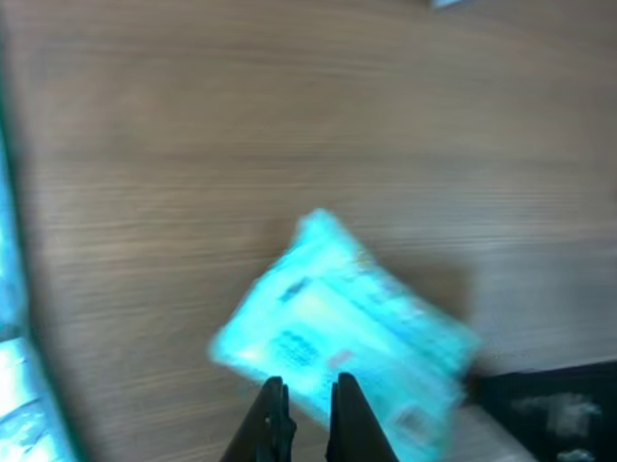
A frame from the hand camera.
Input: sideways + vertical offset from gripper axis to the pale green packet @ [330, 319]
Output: Right by 1 centimetre, down by 5 centimetres.
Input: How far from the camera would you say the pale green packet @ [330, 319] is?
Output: 21 centimetres.
